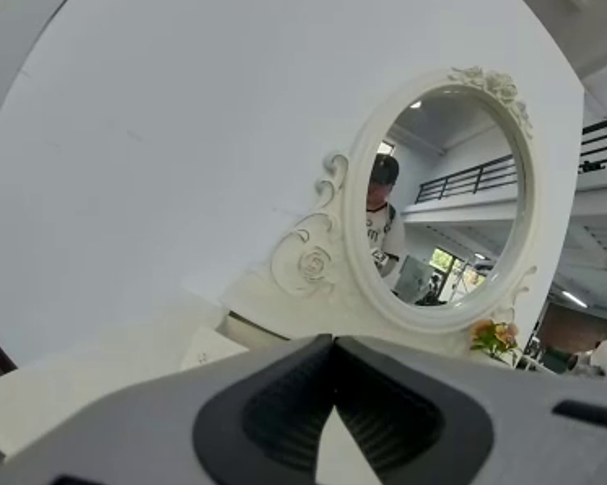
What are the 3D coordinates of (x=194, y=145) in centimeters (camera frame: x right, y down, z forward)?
(-25.4, -21.6, 51.9)

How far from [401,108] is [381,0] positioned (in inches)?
15.16

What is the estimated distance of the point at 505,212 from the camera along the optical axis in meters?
0.547

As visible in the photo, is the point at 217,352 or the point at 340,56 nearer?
the point at 217,352

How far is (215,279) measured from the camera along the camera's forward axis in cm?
53.9

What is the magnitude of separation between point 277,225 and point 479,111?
627 millimetres

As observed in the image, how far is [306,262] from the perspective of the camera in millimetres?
494

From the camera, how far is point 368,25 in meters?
0.490

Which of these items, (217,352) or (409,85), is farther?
(409,85)

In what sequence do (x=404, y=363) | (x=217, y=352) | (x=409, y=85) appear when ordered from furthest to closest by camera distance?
(x=409, y=85)
(x=217, y=352)
(x=404, y=363)

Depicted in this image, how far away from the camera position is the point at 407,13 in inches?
19.01

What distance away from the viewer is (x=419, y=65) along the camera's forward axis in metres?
0.498

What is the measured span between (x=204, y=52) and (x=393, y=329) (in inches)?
31.94

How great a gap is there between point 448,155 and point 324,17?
1.640 feet

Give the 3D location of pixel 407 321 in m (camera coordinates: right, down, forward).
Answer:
(0.230, 0.182, 0.511)

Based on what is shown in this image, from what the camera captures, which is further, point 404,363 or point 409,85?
point 409,85

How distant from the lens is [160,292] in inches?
21.15

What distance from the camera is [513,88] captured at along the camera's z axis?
44.2 centimetres

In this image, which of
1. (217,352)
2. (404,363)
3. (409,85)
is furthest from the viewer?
(409,85)

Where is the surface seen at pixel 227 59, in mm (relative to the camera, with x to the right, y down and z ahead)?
(-200, -443, 502)

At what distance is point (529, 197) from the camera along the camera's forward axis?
19.67 inches

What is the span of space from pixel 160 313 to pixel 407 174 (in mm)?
676

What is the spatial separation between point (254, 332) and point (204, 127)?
0.451 meters
